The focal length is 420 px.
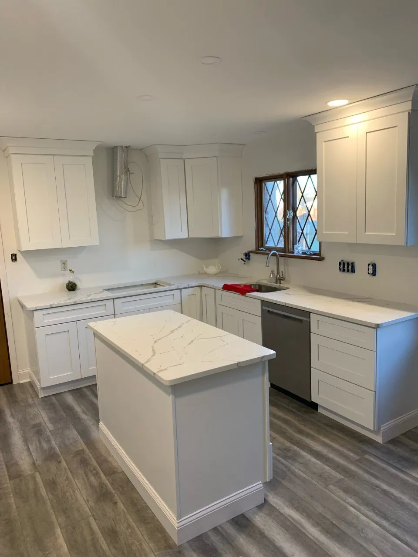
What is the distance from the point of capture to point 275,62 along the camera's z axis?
82.7 inches

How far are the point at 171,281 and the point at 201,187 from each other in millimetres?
1096

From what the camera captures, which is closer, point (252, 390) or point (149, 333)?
point (252, 390)

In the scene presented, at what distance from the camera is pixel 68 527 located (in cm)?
219

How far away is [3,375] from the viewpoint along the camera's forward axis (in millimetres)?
4176

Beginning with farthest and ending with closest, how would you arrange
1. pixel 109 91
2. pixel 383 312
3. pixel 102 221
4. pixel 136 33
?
pixel 102 221 → pixel 383 312 → pixel 109 91 → pixel 136 33

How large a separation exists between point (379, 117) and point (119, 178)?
261 cm

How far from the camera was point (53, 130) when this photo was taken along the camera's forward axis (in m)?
3.43

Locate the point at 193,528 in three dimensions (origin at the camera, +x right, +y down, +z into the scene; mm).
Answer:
(-77, 1254, 2088)

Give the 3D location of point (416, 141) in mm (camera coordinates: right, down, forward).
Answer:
(1373, -904, 2754)

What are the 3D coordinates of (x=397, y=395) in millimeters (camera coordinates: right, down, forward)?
(1318, 818, 2918)

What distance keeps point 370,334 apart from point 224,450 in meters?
1.26

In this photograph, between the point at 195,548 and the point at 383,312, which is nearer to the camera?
the point at 195,548

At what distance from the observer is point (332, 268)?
3.72 metres

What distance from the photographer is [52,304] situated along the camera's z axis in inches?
147

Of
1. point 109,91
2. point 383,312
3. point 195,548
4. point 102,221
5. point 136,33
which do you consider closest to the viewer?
point 136,33

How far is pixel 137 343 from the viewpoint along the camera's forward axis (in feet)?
7.98

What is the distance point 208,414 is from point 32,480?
53.6 inches

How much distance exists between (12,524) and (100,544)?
0.54 metres

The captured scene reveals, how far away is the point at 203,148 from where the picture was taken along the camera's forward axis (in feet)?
14.7

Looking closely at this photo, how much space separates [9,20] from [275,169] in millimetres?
2986

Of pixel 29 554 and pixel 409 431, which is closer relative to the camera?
pixel 29 554

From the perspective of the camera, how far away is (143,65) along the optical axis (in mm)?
2062
